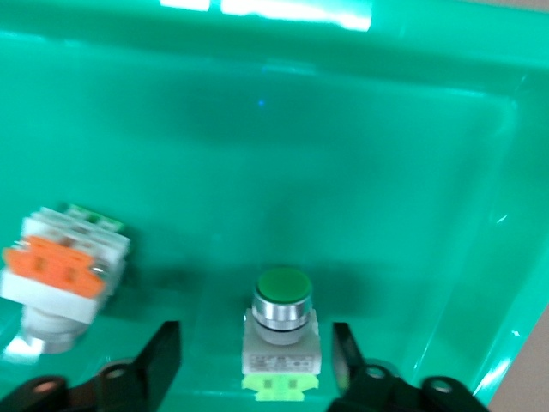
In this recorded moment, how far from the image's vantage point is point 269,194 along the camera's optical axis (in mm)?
146

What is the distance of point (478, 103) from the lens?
0.428 feet

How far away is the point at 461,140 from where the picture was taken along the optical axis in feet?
0.45

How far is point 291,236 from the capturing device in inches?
6.14

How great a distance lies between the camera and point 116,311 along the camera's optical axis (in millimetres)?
174

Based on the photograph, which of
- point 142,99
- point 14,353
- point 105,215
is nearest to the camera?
point 142,99

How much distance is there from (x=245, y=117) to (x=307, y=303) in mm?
83

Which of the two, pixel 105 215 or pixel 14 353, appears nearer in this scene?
pixel 105 215

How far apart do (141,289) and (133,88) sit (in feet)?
0.32

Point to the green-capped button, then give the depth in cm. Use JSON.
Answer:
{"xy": [280, 333], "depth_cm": 14.6}

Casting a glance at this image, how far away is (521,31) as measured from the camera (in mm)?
97

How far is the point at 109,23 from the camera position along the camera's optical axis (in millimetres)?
105

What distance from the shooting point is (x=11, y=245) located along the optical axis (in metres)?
0.16

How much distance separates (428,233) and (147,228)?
0.431 feet

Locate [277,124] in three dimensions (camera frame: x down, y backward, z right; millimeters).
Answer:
(-34, -133, 0)

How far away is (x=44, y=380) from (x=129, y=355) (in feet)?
0.30

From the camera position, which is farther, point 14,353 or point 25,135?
point 14,353

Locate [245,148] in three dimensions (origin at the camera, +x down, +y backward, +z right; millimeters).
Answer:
(-25, -137, -13)
